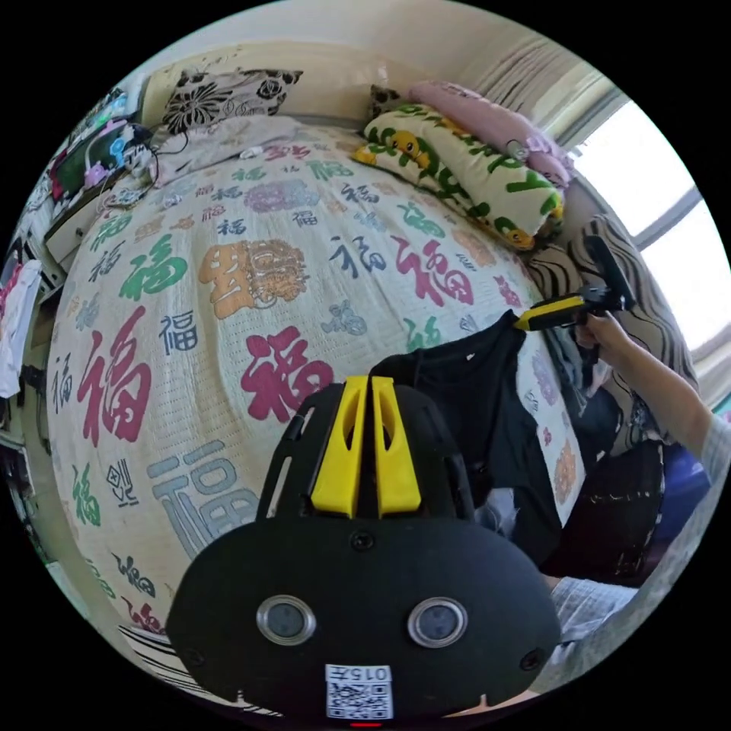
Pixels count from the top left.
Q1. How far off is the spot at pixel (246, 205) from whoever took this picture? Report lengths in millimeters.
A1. 348 millimeters

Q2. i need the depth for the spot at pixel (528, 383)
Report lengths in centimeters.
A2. 45.9 centimeters

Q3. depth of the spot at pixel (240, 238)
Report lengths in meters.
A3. 0.316 meters

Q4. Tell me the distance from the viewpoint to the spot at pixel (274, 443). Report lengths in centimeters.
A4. 24.8 centimeters

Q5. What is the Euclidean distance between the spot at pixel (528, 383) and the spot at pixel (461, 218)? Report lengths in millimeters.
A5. 643 millimeters

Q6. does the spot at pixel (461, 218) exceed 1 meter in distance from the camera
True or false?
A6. false

